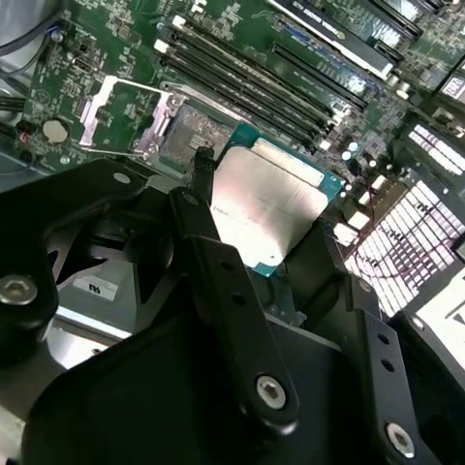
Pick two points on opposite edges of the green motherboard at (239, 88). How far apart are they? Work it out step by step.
Real size ≈ 32.6 cm
Edge pixels: (31, 88), (435, 88)
Apparent size = 435 − 31 = 404 px
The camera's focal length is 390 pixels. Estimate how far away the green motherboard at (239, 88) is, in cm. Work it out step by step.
Depth = focal length × real size / apparent size = 390 × 32.6 / 404 = 31.5 cm
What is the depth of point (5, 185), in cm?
30.6
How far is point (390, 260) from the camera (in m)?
0.297
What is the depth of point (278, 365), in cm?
6.7
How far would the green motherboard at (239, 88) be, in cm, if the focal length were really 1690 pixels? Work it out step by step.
Depth = focal length × real size / apparent size = 1690 × 32.6 / 404 = 136.4 cm
